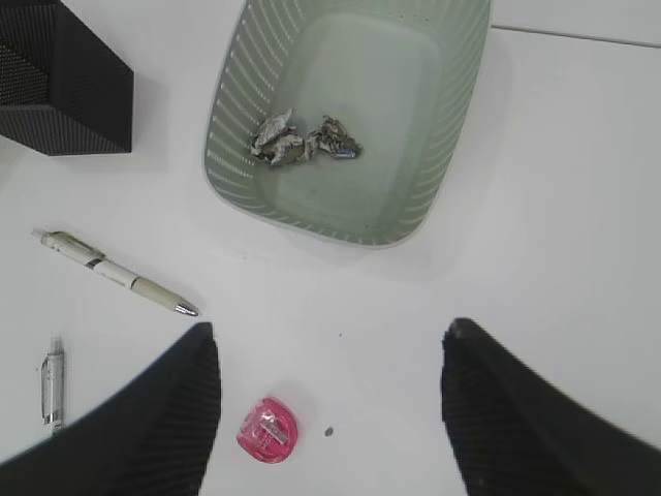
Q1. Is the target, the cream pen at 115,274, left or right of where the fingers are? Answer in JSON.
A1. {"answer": "left"}

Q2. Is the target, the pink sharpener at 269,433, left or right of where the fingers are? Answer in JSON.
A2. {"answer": "left"}

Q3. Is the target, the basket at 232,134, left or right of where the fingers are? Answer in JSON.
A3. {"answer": "left"}

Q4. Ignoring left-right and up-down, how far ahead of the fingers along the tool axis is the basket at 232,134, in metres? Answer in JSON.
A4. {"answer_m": 0.258}

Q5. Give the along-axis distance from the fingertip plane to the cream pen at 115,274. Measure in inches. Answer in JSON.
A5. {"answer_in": 9.8}

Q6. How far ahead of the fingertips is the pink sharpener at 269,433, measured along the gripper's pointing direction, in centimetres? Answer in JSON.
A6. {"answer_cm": 17.3}

